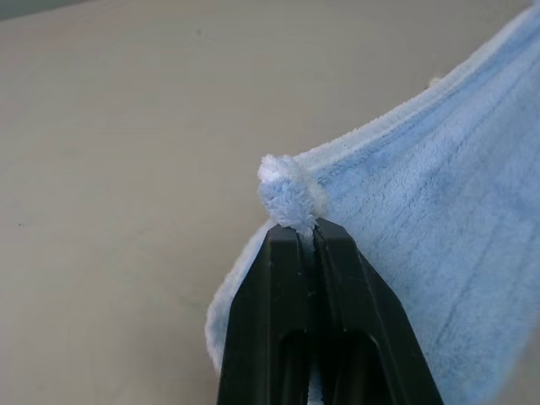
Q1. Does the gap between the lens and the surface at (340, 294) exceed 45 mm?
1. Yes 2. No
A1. 1

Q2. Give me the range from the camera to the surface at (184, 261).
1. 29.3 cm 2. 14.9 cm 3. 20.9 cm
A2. 2

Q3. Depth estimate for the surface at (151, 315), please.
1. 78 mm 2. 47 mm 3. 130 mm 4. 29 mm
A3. 3

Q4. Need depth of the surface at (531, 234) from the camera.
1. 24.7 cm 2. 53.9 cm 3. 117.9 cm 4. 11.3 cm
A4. 4

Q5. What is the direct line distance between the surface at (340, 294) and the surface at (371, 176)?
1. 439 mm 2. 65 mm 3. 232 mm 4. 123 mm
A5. 2

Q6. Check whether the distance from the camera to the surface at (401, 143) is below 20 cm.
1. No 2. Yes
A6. 2

